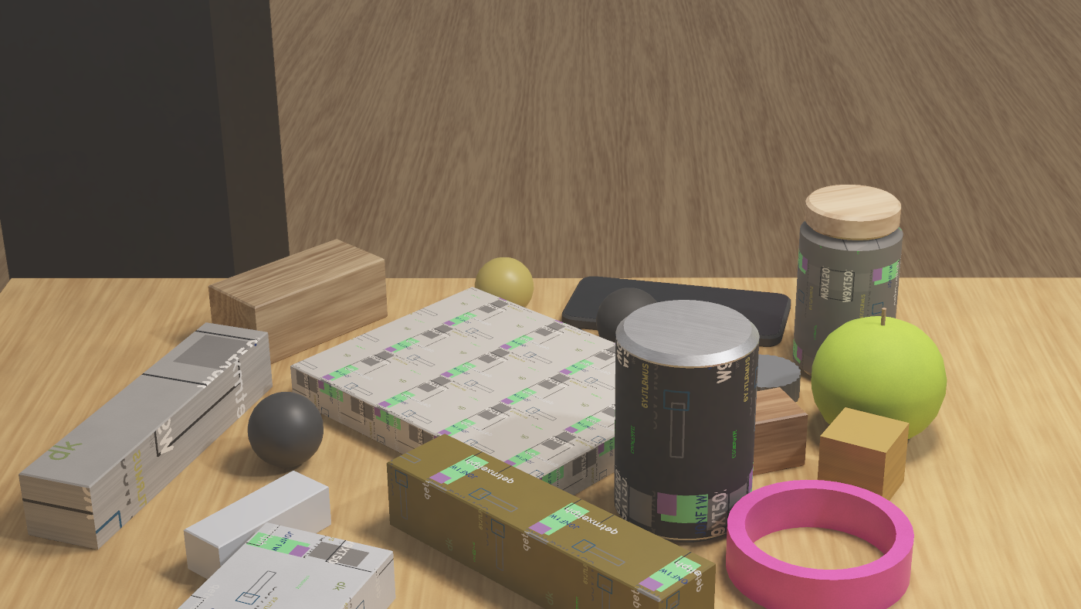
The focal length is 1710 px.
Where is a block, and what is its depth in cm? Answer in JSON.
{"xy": [251, 514], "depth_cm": 88.1}
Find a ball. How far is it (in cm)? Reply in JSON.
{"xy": [285, 429], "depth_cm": 94.7}
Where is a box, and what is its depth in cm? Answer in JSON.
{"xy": [538, 535], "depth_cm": 83.3}
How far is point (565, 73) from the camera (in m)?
3.950
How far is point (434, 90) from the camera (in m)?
3.851
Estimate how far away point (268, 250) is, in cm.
245.6
